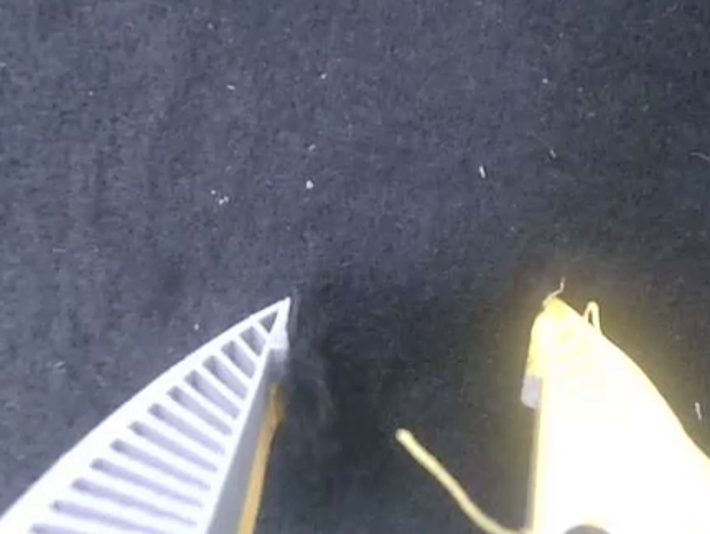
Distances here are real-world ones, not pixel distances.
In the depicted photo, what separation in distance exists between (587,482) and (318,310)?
6.3 centimetres

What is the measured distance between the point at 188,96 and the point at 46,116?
2.5 cm

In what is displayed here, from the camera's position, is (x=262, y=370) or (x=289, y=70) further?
(x=289, y=70)

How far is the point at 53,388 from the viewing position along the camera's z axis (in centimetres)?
13.6

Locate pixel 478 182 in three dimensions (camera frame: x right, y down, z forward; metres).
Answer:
(0.023, -0.016, 0.139)

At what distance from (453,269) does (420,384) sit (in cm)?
2.2

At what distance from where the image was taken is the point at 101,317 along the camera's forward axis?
0.14 m

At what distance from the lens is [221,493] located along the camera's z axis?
8.8 cm

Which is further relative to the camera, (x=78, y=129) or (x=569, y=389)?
(x=78, y=129)

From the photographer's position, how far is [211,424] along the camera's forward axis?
9.6 cm

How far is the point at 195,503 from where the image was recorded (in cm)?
8.5

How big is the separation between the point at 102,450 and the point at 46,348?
5.1cm

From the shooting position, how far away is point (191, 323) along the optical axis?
136 millimetres

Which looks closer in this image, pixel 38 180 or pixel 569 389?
pixel 569 389

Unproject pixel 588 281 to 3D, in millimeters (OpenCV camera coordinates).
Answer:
(44, 3, 140)

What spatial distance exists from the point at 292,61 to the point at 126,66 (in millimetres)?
30

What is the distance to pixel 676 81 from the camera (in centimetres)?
14.1

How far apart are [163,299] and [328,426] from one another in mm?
37

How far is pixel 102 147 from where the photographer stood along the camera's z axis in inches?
5.35

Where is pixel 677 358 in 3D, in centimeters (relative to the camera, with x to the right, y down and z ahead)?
(6.1, 1.7, 14.1)

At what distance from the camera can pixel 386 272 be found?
0.453ft
